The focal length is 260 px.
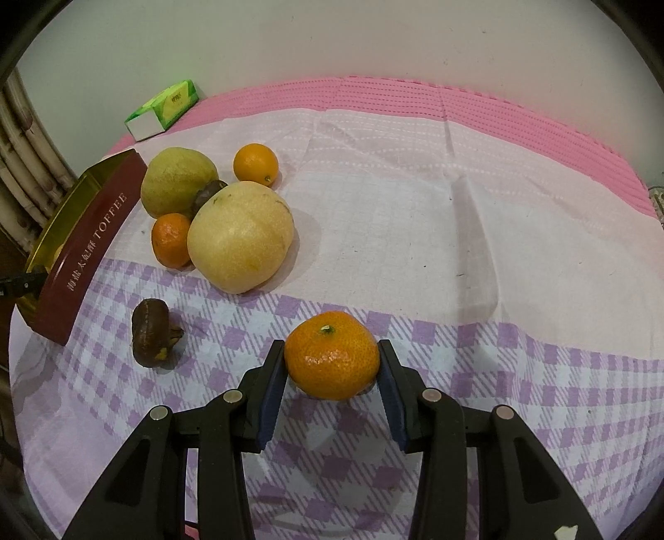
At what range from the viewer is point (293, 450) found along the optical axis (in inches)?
4.12

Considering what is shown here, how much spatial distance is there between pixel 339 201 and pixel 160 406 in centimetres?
16.4

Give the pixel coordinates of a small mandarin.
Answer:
(170,239)

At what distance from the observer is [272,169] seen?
0.594 ft

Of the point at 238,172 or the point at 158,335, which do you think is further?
the point at 238,172

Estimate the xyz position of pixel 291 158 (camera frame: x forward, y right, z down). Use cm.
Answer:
(21.2, -3.5, -11.2)

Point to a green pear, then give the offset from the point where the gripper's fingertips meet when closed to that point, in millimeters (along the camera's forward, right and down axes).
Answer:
(179,187), offset (24, -111, -105)

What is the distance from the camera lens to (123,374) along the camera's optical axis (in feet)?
0.420

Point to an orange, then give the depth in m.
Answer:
(255,164), 0.173 m

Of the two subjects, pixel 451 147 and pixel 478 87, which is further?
pixel 478 87

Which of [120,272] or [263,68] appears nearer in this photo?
[120,272]

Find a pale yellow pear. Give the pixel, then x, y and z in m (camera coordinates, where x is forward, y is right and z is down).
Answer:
[240, 236], at (0.119, -0.044, -0.022)

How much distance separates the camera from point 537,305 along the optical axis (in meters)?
0.123

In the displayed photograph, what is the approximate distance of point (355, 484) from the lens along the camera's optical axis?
0.093m

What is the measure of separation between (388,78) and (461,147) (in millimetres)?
219

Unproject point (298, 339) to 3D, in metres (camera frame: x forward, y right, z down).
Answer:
(0.104, -0.013, 0.024)

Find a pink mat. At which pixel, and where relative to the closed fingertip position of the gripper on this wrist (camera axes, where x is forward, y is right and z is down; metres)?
(456, 99), offset (0.133, 0.178, -0.296)

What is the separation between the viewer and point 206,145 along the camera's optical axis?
0.256 meters

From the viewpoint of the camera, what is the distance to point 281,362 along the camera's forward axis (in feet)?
0.327

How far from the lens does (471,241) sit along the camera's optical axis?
0.456ft

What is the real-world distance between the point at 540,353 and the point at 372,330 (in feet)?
0.348

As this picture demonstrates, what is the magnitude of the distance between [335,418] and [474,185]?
189 millimetres
